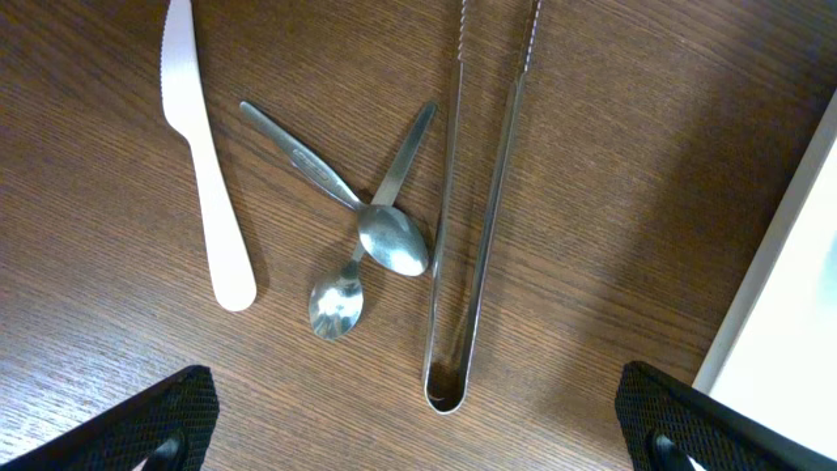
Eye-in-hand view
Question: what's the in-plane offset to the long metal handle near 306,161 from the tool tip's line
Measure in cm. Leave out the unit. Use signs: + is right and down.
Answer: [-6.0, -0.8]

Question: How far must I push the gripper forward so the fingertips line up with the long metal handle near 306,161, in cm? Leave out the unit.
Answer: 15.3

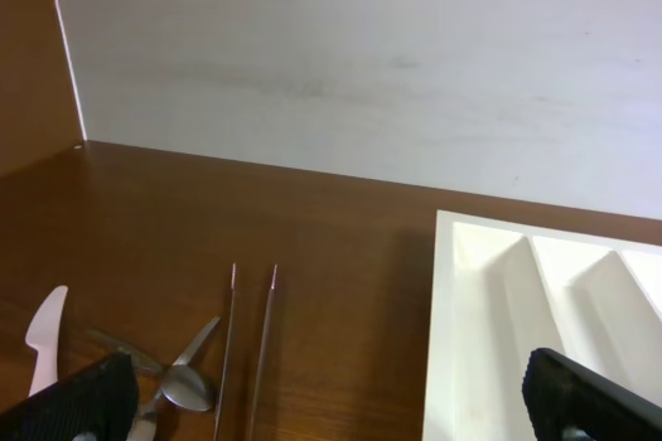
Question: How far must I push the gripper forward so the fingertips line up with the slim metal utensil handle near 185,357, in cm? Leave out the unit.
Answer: 16.3

